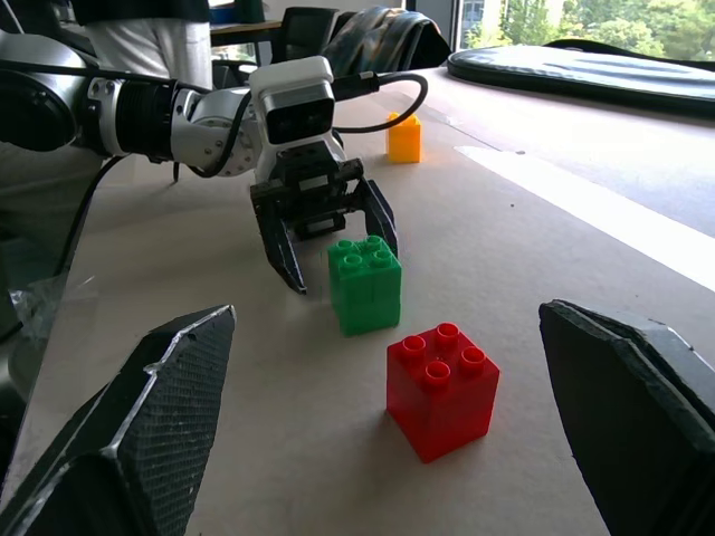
the depth move for the yellow cube at pixel 403,136 to reach the red cube at pixel 442,379, relative to the camera, is closer
Pushing the yellow cube at pixel 403,136 to the green cube at pixel 365,270 moves it, in depth from the camera, closer
Toward the green cube at pixel 365,270, the yellow cube at pixel 403,136 must move in the image in this vertical direction: down.
Toward the yellow cube at pixel 403,136, the red cube at pixel 442,379 must move in the image in this vertical direction: up.
